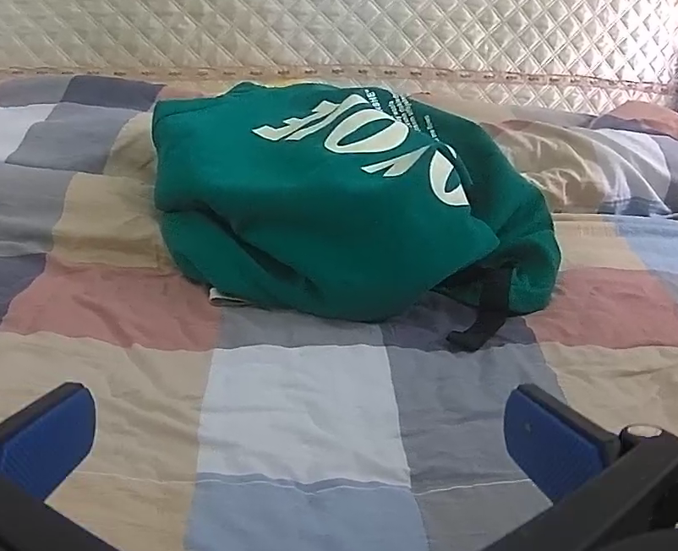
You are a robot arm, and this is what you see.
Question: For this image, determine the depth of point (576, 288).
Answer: Approx. 0.766 meters.

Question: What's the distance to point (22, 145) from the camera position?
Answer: Approx. 0.924 meters.

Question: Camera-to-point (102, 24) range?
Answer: Approx. 1.145 meters.

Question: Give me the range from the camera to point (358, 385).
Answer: Approx. 0.543 meters.

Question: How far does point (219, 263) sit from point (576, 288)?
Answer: Approx. 0.437 meters.

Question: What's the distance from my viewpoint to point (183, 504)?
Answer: Approx. 0.414 meters.

